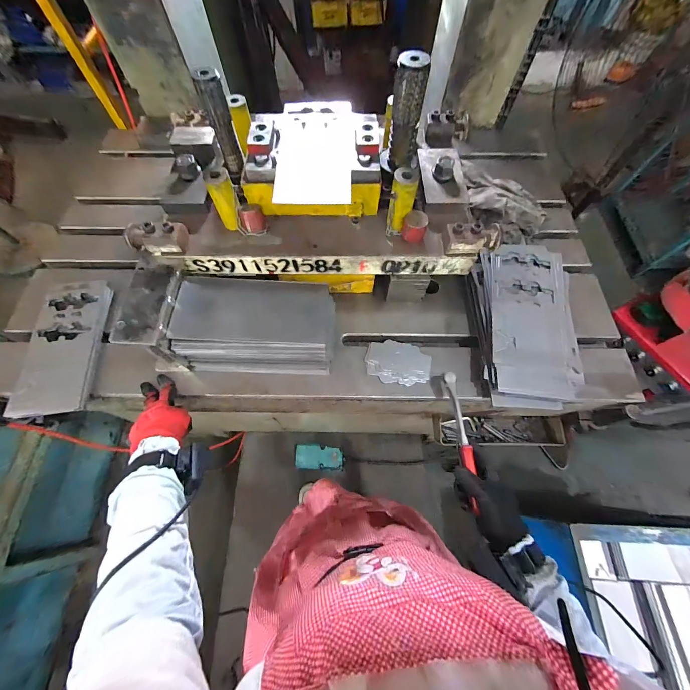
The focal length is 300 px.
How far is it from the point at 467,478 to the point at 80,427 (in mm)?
1369

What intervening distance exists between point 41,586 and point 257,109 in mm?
2312

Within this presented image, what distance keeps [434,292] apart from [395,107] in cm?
33.4

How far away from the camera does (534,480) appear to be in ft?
5.057

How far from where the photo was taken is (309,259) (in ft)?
1.741

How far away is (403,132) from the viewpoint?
1.633ft

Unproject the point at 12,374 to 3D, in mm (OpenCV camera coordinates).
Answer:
(-629, 55, 566)

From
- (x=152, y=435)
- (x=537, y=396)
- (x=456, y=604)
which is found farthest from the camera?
(x=537, y=396)

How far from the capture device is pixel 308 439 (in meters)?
1.442

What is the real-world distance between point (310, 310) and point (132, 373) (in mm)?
397

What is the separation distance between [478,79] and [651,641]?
169.8 cm

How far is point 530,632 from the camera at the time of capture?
20.9cm

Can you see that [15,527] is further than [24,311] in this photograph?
Yes

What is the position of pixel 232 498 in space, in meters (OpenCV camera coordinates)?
(-0.479, 0.655, 1.280)

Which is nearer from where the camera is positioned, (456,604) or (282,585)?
(456,604)

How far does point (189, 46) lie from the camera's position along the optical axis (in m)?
0.767

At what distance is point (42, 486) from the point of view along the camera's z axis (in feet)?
3.118

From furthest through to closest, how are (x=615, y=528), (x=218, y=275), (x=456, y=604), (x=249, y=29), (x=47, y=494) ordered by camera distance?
(x=249, y=29)
(x=47, y=494)
(x=615, y=528)
(x=218, y=275)
(x=456, y=604)

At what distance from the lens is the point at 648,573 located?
0.950 meters

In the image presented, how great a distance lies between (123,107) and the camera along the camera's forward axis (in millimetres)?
998

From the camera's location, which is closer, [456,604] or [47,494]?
[456,604]

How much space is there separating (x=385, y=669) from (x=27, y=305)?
85.2 centimetres

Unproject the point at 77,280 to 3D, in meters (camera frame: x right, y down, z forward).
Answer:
(-0.570, -0.137, 0.638)
